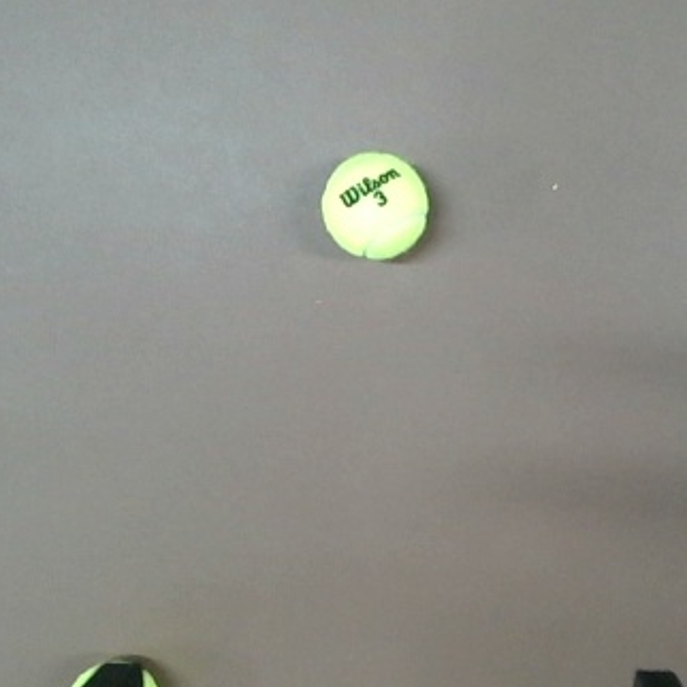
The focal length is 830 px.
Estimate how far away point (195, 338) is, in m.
0.596
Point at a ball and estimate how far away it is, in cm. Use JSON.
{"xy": [376, 203], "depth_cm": 51.5}
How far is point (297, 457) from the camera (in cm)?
61.2
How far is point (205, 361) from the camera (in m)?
0.599
